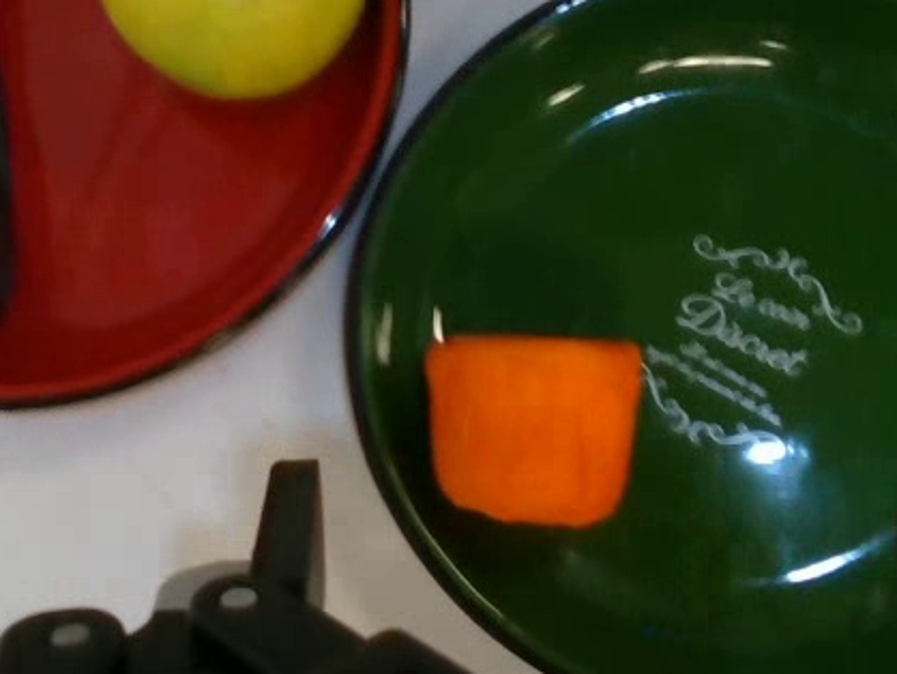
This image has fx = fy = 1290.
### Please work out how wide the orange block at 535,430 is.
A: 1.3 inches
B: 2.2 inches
B

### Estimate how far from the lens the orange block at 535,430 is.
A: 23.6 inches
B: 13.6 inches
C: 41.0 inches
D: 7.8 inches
B

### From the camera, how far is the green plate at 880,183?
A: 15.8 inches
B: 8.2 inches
A

